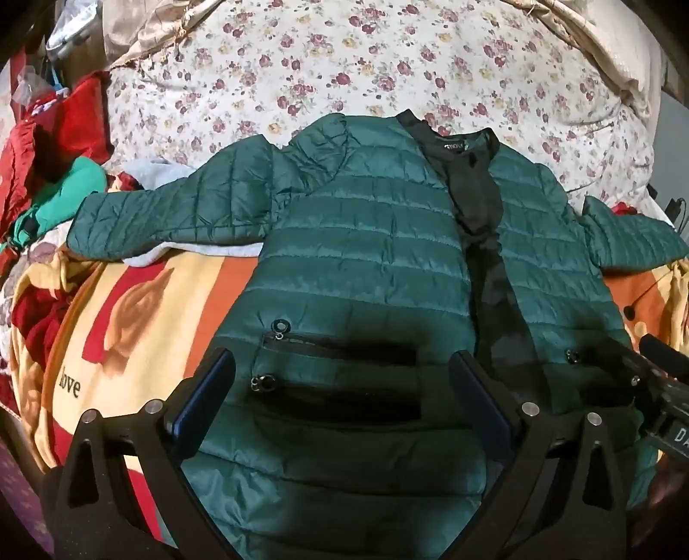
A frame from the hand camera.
What's the z-distance of point (554, 222) from the camera? In inches, please. 11.3 in
Need depth of point (181, 200) from the camera. In inches, please. 10.7 in
From this vantage point, how far off is point (502, 290)? In inches, please. 8.7 in
Would you say point (134, 310) is behind point (151, 459), depth-wise, from the camera's view? yep
What's the camera depth reading for point (434, 218)? In inches, please. 11.5 in
how about point (478, 165), is it farther than 24 in from the camera nope
Quick check: how far is point (554, 222) from point (478, 165)? In inches, please. 5.6 in
how far is it point (151, 459) to point (502, 290)
In inches, please. 10.7 in
